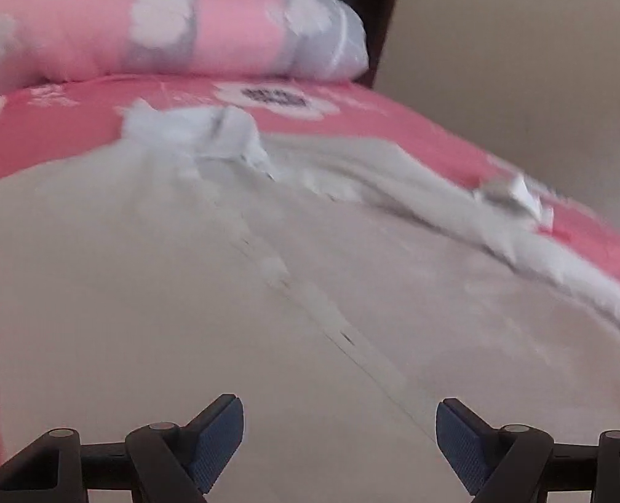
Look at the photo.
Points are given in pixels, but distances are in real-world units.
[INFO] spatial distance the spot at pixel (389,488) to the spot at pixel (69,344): 7 inches
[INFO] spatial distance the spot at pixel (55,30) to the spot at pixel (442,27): 65 inches
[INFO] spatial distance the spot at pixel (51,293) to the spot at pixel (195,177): 8 inches
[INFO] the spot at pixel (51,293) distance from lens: 10 inches
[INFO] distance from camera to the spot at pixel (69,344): 9 inches
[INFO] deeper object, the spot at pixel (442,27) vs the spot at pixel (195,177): The spot at pixel (442,27)
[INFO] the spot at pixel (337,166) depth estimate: 19 inches
